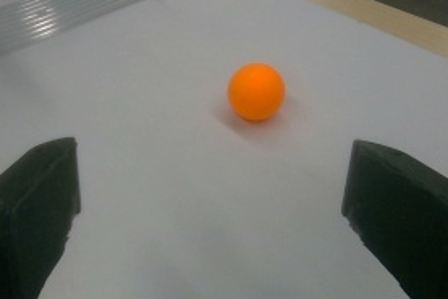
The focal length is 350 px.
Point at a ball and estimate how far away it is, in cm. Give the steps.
Location: (256, 91)
Edges: (243, 118), (269, 64)
Apparent size = √((269 − 243)² + (118 − 64)²) = 60 px
True size ≈ 4.1 cm
Distance from the camera = focal length × true size ÷ apparent size = 350 × 4.1 ÷ 60 = 23.9 cm
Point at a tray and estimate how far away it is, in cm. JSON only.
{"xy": [7, 12], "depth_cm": 34.5}
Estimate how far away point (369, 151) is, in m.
0.085
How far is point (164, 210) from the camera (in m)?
0.214
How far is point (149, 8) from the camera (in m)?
0.381
